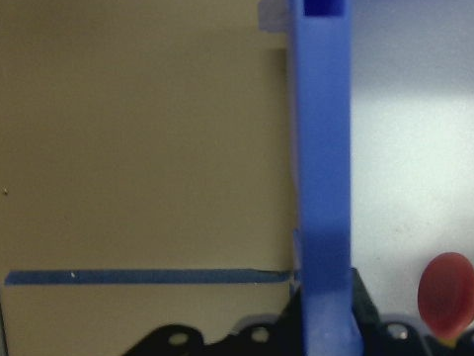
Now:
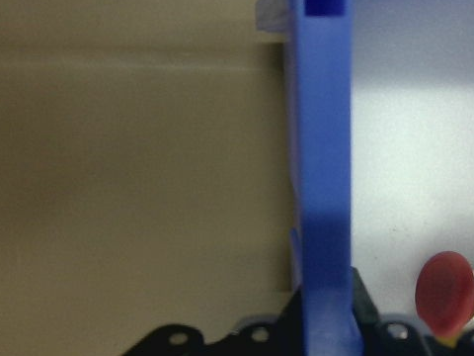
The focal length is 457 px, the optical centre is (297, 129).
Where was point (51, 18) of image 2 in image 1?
out of view
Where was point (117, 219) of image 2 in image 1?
[96, 32]
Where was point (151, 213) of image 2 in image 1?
[130, 26]
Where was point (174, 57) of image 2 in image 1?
out of view
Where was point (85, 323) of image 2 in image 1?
[69, 144]
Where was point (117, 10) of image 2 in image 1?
out of view
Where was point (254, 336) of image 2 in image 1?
on the gripper
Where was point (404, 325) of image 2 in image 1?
on the gripper
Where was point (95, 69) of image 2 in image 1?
out of view
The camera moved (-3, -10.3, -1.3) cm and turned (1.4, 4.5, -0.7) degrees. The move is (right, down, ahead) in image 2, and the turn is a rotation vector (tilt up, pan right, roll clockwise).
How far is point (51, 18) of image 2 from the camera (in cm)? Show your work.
Match in image 1: out of view, so can't triangulate
Depth by eye ≈ 24.6 cm
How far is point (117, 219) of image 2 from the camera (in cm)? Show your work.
Match in image 1: (96, 32)
Lens distortion: small
Without the rotation = (96, 32) rotated by (-1.4, -4.5, 0.7) degrees = (54, 37)
Parallax in y = 37 - 219 = -182 px
Pixels from centre = 37 - 129 = -92 px
Depth = (focal length × move down - pixels from centre × move ahead) / parallax = (457 × (-10.3) - (-92) × (-1.3)) / (-182) = (-4707.1 - 119.6) / (-182) = -4826.7 / (-182) = 26.5 cm
